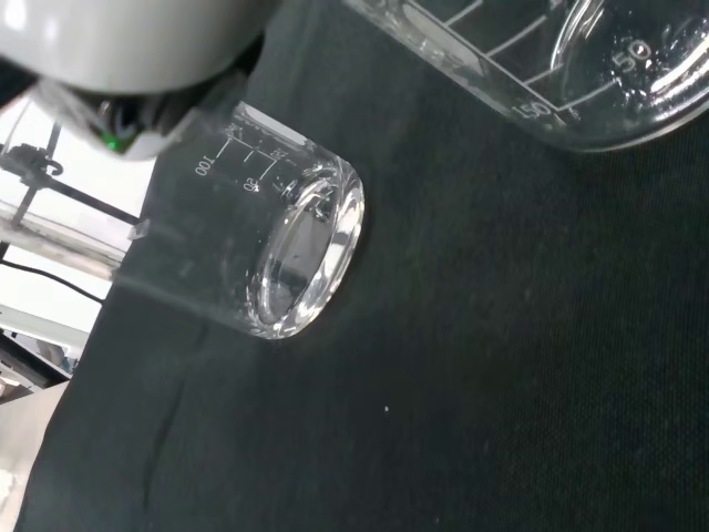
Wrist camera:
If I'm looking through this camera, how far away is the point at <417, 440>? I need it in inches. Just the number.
5.7

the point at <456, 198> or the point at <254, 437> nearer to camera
point at <456, 198>

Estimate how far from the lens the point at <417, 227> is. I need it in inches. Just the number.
7.0

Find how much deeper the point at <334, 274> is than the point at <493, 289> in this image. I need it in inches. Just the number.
2.2

